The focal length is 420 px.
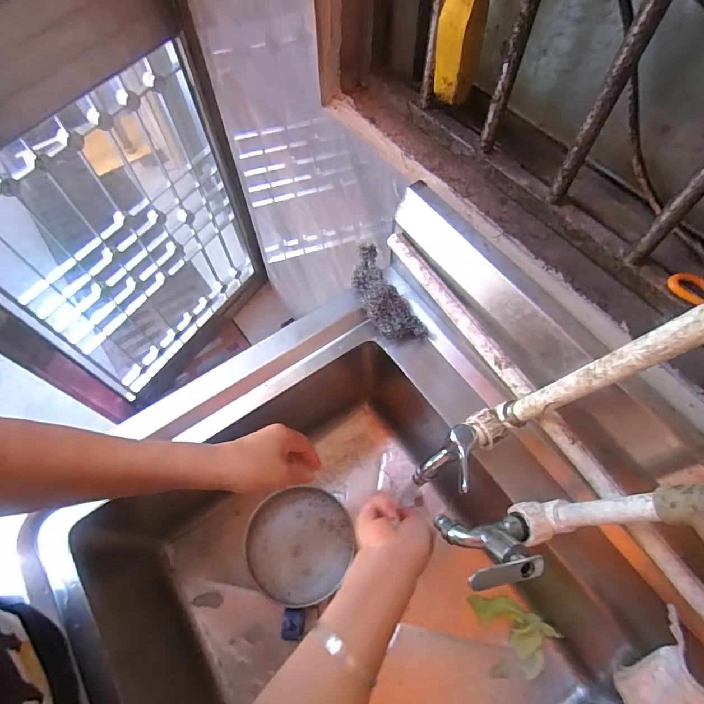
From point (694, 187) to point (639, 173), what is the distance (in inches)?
3.04

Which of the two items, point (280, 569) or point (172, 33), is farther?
point (172, 33)

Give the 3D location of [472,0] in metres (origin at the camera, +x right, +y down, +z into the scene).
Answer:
(0.117, -0.343, 0.414)

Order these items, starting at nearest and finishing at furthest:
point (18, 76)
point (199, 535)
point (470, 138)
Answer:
point (470, 138) → point (199, 535) → point (18, 76)

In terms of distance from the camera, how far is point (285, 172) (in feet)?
3.911

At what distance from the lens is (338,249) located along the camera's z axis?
1515 mm

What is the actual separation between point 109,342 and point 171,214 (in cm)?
51.4

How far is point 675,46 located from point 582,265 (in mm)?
195

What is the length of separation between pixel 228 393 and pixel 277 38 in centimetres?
79.8

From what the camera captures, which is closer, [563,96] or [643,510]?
[643,510]

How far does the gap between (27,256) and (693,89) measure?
3.374ft

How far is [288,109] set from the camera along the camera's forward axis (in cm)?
104.1

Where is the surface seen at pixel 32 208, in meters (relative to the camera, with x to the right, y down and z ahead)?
(-0.582, -0.262, 0.772)

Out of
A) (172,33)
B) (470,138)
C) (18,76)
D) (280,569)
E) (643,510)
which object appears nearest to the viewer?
(643,510)

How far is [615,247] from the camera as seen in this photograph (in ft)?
1.421

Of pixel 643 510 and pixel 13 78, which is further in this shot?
pixel 13 78

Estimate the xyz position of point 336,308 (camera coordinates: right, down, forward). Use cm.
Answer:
(-2.0, -5.8, 56.2)

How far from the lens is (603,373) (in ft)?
1.008

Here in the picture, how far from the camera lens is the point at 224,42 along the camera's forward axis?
2.842 ft

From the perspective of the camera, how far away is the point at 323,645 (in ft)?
1.081

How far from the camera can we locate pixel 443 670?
57.0 cm

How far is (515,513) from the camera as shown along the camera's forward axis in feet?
1.388

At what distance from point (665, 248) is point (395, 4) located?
41.7 centimetres
